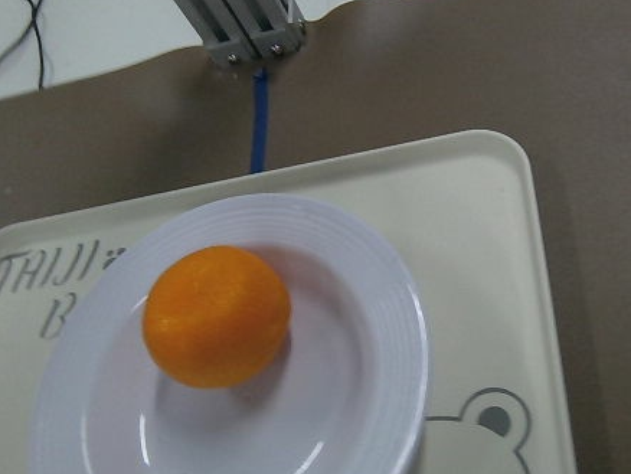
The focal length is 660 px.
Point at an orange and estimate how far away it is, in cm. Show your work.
Pixel: (218, 309)
Opposite edges: (143, 316), (288, 316)
Size in pixels = 288 − 143 = 145 px
Actual size ≈ 7.2 cm
Distance from the camera = focal length × actual size ÷ size in pixels = 660 × 7.2 ÷ 145 = 32.8 cm
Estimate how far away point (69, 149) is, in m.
0.485
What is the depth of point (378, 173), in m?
0.410
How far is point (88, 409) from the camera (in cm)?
37.3
